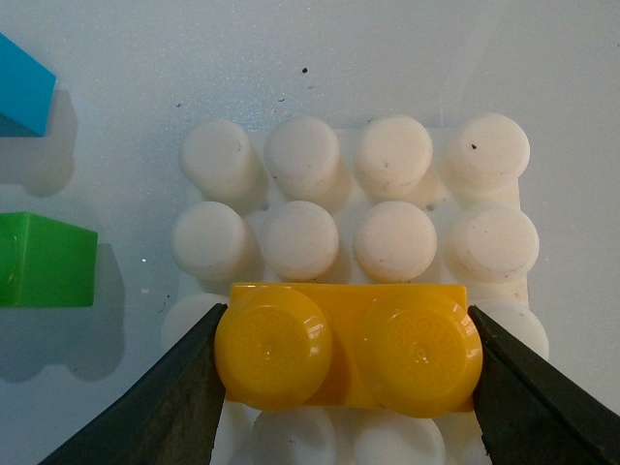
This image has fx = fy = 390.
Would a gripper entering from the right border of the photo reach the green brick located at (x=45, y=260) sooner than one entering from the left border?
No.
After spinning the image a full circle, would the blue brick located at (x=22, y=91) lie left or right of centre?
Left.
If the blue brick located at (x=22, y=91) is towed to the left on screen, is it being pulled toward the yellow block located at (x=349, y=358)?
No.
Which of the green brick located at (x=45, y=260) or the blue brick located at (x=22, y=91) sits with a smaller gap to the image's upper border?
The blue brick.
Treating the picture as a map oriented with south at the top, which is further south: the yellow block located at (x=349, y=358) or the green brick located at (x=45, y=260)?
The green brick.
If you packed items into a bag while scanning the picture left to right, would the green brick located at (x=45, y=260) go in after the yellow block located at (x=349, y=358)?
No.
